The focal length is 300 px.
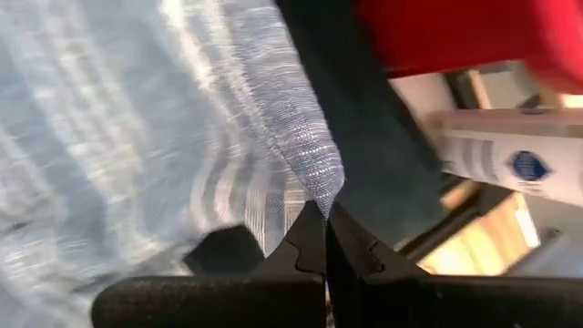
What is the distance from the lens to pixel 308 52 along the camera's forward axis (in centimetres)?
24.0

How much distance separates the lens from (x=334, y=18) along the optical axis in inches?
9.62

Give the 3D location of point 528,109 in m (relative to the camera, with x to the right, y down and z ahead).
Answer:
(0.205, -0.048, 0.254)

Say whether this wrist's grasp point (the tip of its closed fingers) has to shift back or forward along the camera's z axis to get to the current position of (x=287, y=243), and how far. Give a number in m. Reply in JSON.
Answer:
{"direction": "back", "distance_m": 0.037}

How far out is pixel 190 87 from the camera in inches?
9.24

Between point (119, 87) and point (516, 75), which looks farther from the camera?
point (516, 75)

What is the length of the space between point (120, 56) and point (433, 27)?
23.3 centimetres

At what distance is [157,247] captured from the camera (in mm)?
257

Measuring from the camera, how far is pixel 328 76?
0.247 meters

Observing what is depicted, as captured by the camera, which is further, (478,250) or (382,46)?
(478,250)

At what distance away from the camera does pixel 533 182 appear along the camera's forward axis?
232mm

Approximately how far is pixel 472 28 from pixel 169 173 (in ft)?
0.785

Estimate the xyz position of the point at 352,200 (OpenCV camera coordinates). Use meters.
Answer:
(0.053, 0.031, 0.261)

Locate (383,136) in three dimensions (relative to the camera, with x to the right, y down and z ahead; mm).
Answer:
(80, -25, 259)

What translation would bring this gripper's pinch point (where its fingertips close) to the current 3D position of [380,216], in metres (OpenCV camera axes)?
(0.068, 0.028, 0.159)

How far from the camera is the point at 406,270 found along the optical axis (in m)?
0.060

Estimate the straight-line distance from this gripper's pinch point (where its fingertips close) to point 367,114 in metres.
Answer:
0.168

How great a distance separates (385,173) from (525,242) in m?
0.311

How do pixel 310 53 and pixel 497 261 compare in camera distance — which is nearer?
pixel 310 53

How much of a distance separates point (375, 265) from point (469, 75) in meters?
0.365

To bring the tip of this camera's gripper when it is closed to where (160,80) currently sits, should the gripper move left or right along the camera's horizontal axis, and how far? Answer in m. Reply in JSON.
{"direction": "left", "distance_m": 0.116}

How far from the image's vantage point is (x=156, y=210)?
0.833 ft

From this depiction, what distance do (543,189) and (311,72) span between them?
20.3cm

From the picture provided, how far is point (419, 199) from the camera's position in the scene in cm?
27.1

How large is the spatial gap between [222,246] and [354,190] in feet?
0.423
